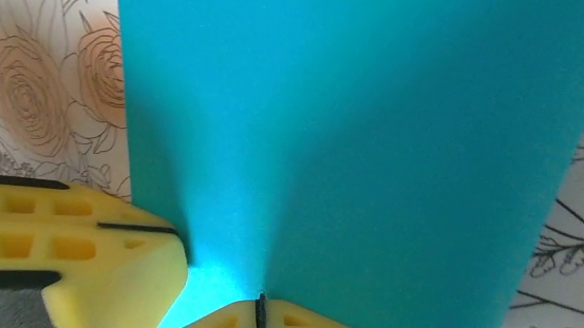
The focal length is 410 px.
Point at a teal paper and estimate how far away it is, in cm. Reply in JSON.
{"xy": [359, 95], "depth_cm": 7.4}
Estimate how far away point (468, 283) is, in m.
0.074
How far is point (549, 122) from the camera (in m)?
0.060
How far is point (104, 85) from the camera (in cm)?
11.0
